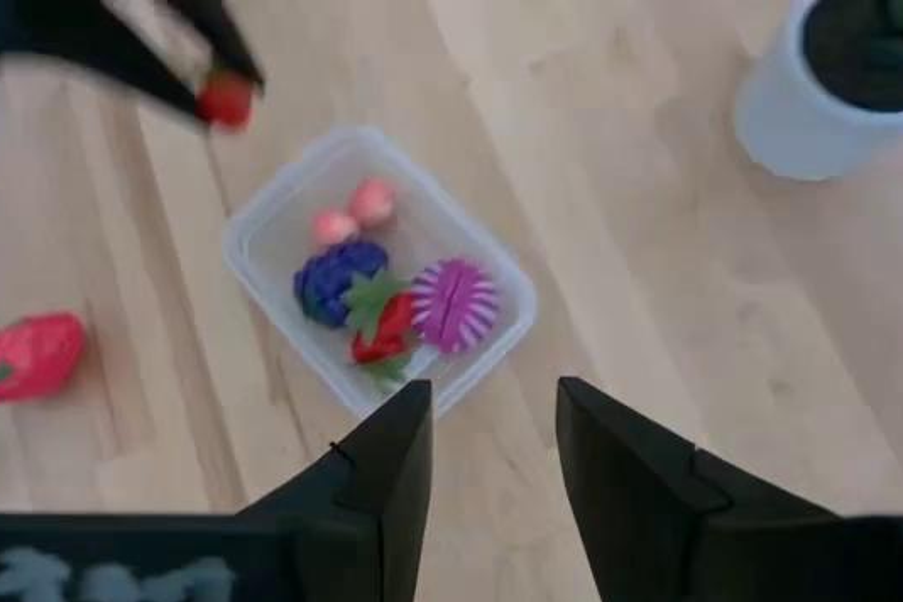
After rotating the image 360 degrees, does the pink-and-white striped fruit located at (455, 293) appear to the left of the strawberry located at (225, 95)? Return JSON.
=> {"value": "no"}
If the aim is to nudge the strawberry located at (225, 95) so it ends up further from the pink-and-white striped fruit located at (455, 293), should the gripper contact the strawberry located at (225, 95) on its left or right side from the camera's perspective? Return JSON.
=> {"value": "right"}
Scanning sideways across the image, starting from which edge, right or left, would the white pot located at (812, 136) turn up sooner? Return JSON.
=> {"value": "right"}
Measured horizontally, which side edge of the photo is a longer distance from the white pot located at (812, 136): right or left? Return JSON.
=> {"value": "left"}
